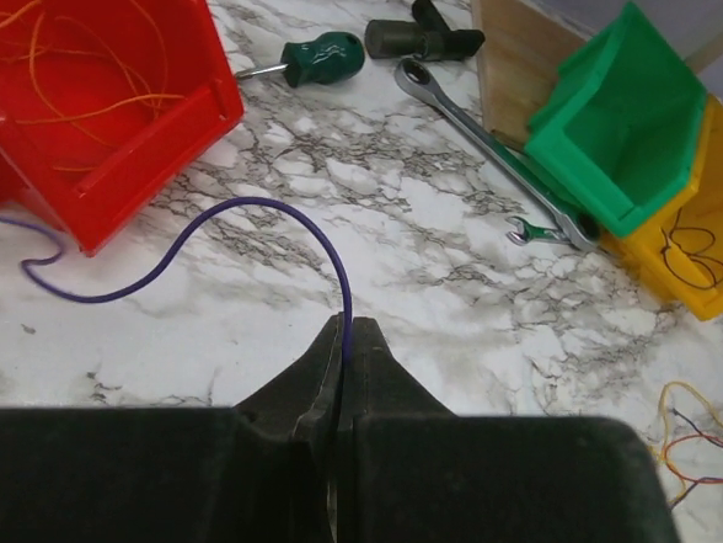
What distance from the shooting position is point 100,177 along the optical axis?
0.687 ft

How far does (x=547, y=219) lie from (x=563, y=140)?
70 millimetres

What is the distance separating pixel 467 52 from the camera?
0.442m

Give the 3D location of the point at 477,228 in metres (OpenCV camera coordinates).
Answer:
(0.091, -0.034, 0.373)

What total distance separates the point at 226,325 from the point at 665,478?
0.349 metres

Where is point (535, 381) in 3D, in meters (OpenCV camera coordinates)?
(0.124, 0.078, 0.339)

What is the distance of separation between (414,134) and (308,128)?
94 mm

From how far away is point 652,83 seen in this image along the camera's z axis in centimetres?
46.0

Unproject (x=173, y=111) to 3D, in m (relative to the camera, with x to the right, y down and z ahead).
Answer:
(-0.093, -0.079, 0.240)

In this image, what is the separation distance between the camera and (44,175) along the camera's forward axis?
18.6 centimetres

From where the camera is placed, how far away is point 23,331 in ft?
0.701

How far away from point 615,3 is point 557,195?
0.369m

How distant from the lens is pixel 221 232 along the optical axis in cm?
27.5

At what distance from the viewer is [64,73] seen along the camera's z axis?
26.6 cm

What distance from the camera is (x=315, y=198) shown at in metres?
0.314

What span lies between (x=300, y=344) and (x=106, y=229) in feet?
0.371

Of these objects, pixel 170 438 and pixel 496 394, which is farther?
pixel 496 394

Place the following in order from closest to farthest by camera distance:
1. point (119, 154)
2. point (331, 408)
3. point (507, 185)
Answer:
point (331, 408)
point (119, 154)
point (507, 185)

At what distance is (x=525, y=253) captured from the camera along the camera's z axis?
38.8cm

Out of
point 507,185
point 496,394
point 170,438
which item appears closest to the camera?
point 170,438

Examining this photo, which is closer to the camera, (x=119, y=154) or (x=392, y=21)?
(x=119, y=154)

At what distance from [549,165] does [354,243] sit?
7.41 inches

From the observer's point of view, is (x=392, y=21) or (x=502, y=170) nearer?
(x=392, y=21)
